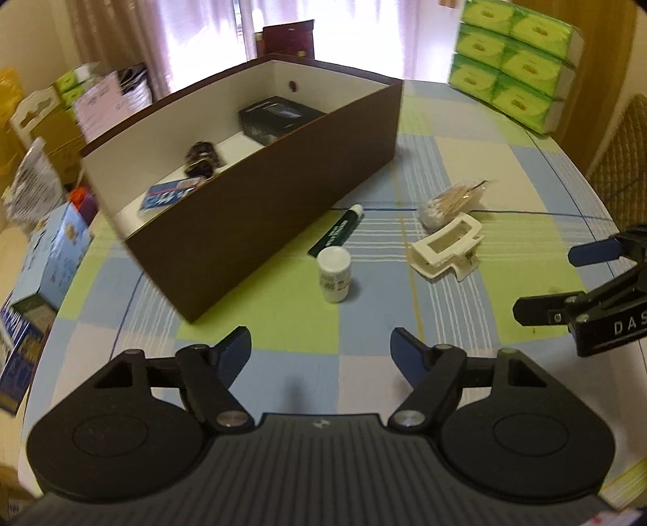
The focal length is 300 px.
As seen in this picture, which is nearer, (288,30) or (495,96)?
(288,30)

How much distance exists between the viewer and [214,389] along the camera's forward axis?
0.235 ft

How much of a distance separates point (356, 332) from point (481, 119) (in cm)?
48.0

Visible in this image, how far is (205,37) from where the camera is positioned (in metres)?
1.08

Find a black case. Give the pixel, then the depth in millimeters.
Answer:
(279, 117), 383 millimeters

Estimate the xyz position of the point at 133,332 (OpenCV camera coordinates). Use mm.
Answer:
(-179, 71, 241)

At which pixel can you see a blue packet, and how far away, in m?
(170, 194), 0.315 m

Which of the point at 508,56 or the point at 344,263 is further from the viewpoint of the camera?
the point at 508,56

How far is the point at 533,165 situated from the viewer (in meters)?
0.38

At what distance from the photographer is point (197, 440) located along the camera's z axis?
0.05 metres

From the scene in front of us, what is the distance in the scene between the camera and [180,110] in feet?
1.13

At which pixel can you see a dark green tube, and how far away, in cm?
(336, 236), 29.5 cm

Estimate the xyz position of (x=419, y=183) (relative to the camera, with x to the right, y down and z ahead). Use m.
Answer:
(0.122, -0.093, 0.353)

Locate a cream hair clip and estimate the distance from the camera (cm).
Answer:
[447, 251], 25.4 cm

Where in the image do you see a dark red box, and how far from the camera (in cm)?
(289,39), 39.3 cm

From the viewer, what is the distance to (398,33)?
106.5cm

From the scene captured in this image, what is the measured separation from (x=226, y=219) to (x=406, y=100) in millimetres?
470

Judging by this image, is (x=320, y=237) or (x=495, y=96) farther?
(x=495, y=96)

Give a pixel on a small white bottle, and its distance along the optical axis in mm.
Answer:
[335,275], 227 mm

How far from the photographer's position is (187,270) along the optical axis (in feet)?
0.70

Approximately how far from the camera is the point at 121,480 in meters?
0.03

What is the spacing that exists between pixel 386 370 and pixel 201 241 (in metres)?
0.17

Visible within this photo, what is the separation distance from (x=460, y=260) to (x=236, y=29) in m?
1.42
